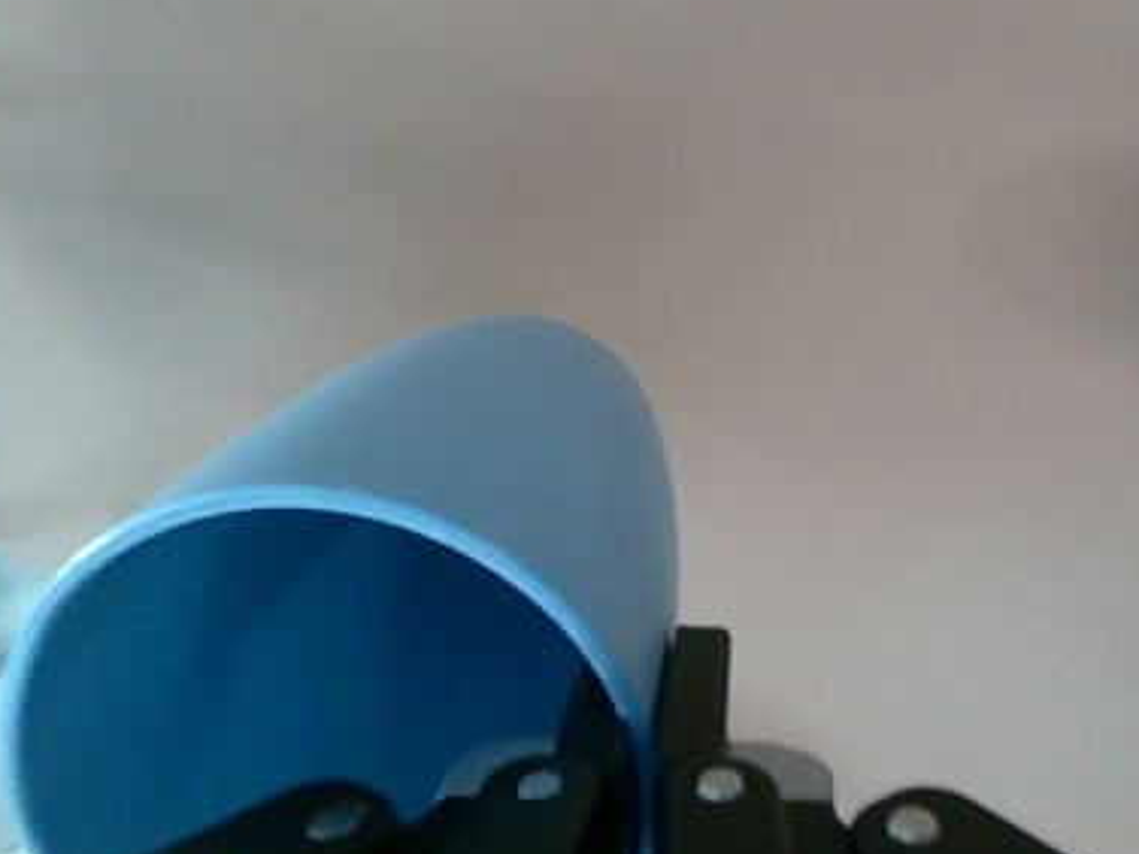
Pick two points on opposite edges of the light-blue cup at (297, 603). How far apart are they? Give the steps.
Actual size ≈ 7.6 cm
Edges: (48, 593), (674, 619)
Size in the image = sqrt((674 - 48)^2 + (619 - 593)^2) = 627 px
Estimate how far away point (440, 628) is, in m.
0.213
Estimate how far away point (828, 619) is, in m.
0.563
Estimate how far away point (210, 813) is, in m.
0.168
